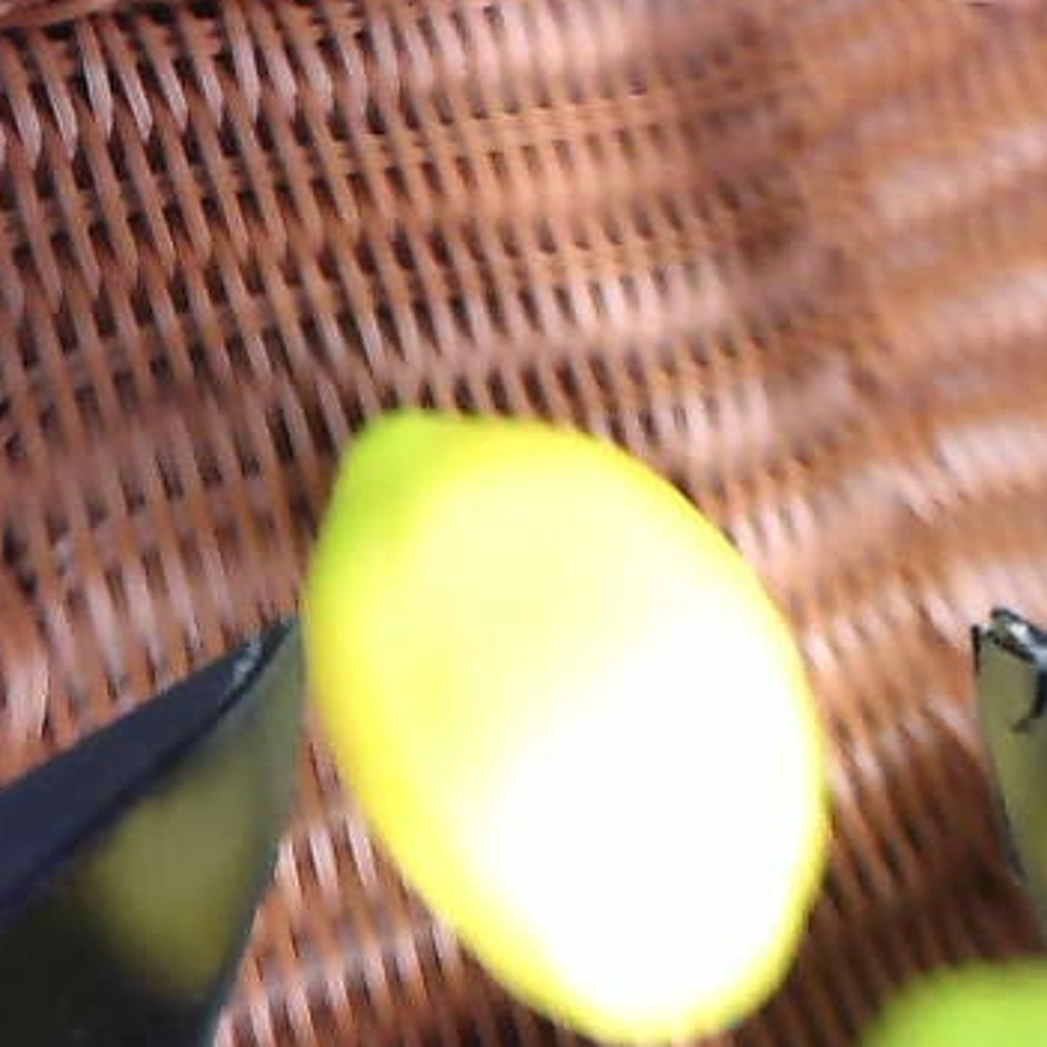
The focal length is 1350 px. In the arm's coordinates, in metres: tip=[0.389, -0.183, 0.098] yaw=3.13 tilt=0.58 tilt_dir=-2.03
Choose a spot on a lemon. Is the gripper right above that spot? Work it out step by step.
Lemon: at (568, 720)
Where the gripper would land: (588, 651)
Offset right in the image ≈ -0.002 m
Offset up in the image ≈ -0.008 m
Image right, in the arm's axes = (cos(yaw), sin(yaw)) = (cos(3.13), sin(3.13)) = (-1.000, 0.012)
Image up, in the arm's axes = (-sin(yaw), cos(yaw)) = (-0.012, -1.000)
Move = offset right × image right + offset up × image up = -0.002 × (-1.000, 0.012) + (-0.008) × (-0.012, -1.000) = (0.002, 0.008) m
Target = tip + move = (0.389, -0.183) + (0.002, 0.008) = (0.391, -0.175) m
Distance to move = √(0.002² + 0.008²) = 0.008 m
Lined up (within 0.02 m)? 0.008 < 0.02, so yes
